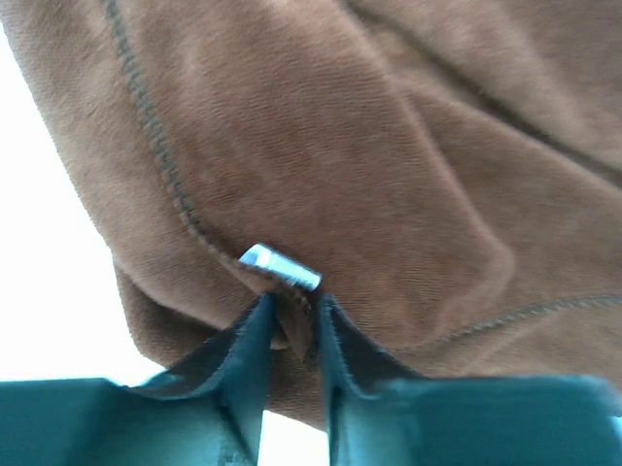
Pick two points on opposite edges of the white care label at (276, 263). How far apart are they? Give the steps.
True span: about 2.9 cm
Edges: (247, 251), (320, 281)
Span in the image = sqrt((320 - 247)^2 + (281 - 251)^2) = 79 px
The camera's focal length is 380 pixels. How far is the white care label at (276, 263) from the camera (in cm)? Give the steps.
Distance from the camera = focal length * true span / span in the image = 380 * 2.9 / 79 = 13.9 cm
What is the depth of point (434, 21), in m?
0.115
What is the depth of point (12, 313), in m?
0.166
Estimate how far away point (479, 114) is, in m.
0.127
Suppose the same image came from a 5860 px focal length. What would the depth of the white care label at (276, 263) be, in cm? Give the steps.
Distance from the camera = focal length * true span / span in the image = 5860 * 2.9 / 79 = 215.1 cm
